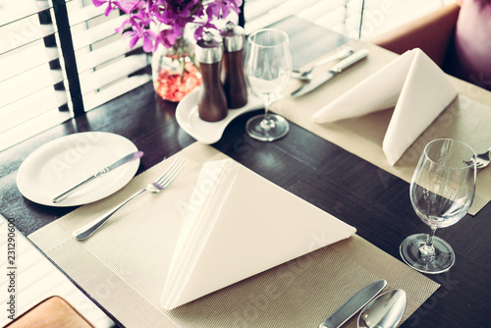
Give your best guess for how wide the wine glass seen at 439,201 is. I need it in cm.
7 centimeters
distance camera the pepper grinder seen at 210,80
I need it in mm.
1225 millimeters
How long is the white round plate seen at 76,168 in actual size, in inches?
7 inches
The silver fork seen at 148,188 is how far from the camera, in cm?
115 centimeters
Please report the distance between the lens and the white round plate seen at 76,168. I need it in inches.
47 inches
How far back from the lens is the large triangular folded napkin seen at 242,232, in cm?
102 centimeters
